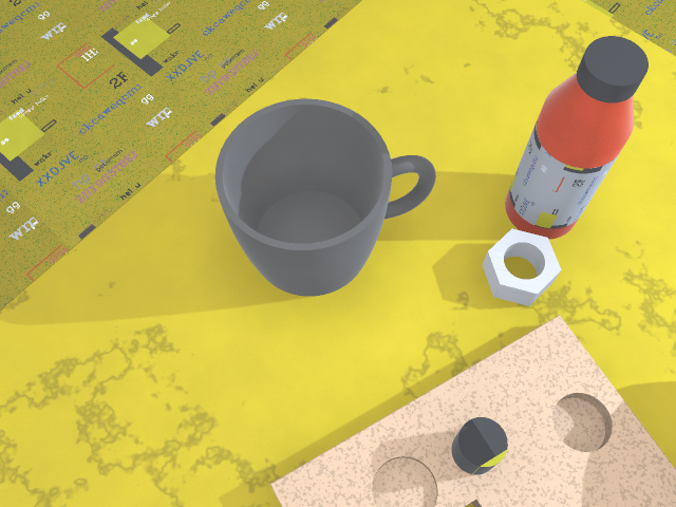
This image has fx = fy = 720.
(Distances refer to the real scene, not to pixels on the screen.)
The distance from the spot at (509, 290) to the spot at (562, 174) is 77 mm.
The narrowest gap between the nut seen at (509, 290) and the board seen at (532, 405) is 16 mm.
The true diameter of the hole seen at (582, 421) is 32 mm.
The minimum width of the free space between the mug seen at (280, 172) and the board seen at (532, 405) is 80 mm.
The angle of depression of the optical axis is 65 deg.
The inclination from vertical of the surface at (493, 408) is 90 deg.
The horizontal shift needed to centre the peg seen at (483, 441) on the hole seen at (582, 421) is 62 mm.
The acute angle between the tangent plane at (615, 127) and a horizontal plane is 69 deg.
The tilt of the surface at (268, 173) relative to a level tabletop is 82 deg.
